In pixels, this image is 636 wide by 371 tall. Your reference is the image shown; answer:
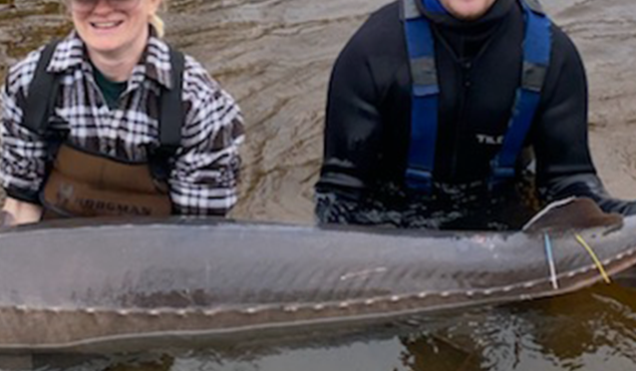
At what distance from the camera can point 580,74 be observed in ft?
14.4

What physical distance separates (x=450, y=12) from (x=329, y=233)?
3.22 feet

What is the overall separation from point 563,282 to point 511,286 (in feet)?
0.64

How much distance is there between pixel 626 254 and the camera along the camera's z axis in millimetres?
4071

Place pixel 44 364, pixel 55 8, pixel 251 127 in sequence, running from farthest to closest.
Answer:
pixel 55 8 > pixel 251 127 > pixel 44 364

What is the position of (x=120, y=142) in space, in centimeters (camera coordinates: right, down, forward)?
(-75, -16, 414)

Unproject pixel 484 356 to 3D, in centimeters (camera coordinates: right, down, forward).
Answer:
(60, 62, 404)

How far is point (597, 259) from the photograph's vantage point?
13.3 ft

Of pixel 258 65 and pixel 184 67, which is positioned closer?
pixel 184 67

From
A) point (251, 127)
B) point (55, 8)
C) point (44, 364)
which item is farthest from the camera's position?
point (55, 8)

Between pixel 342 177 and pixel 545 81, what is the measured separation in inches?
35.4

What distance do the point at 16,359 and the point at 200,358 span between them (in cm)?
65

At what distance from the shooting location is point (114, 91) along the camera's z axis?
4.03 m

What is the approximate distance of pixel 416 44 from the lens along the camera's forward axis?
14.1 feet

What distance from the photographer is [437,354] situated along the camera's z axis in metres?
4.05

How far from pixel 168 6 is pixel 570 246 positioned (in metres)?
3.85

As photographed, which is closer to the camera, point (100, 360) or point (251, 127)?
point (100, 360)

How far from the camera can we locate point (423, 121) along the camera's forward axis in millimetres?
4383

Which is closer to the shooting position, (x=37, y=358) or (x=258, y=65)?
(x=37, y=358)

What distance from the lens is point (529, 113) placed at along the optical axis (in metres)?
4.36

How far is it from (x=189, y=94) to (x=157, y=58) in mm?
175

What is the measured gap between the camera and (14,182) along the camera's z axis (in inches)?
169

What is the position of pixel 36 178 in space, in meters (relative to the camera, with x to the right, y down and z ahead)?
(-1.10, -0.03, 4.30)
